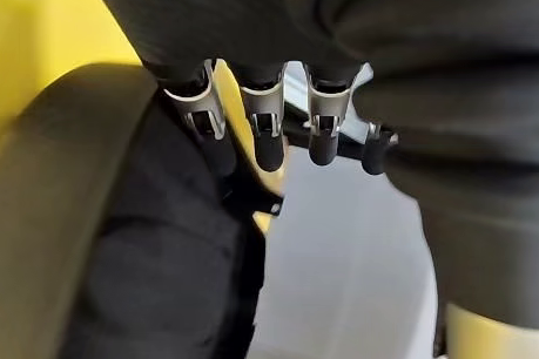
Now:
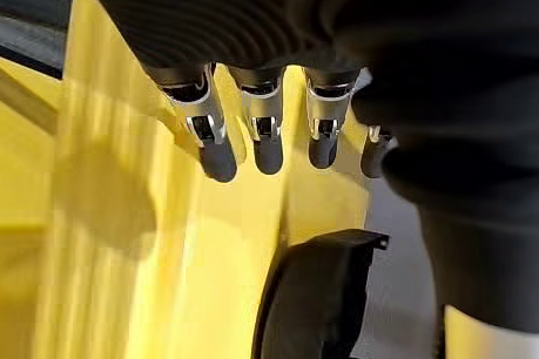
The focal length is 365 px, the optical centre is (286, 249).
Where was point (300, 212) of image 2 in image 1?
hidden
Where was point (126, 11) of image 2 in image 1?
on the gripper
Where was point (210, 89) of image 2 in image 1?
on the gripper
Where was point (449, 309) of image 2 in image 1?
on the gripper
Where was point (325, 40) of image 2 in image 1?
on the gripper
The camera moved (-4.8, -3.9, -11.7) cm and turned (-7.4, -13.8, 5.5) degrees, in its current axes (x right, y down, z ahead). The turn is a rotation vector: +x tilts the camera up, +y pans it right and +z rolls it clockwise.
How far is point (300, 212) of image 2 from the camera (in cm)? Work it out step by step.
Same point in image 1: hidden, so can't triangulate
Estimated depth ~ 28.4 cm
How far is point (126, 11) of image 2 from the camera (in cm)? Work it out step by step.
Same point in image 1: it moves with the camera, so can't triangulate
Estimated depth ~ 7.2 cm
